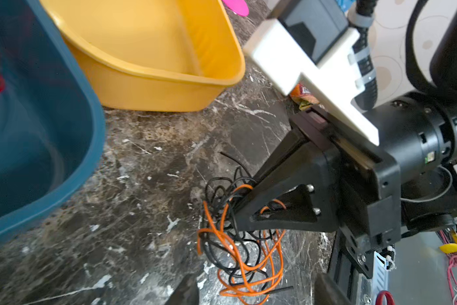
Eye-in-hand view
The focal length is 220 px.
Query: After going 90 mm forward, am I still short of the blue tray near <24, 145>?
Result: no
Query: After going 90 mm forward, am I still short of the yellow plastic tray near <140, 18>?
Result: yes
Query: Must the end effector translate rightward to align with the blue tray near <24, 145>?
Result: no
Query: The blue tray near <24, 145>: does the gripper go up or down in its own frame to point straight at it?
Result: up
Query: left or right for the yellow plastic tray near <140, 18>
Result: left
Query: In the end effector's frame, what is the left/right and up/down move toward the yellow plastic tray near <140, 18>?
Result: 127 mm to the left, 109 mm up
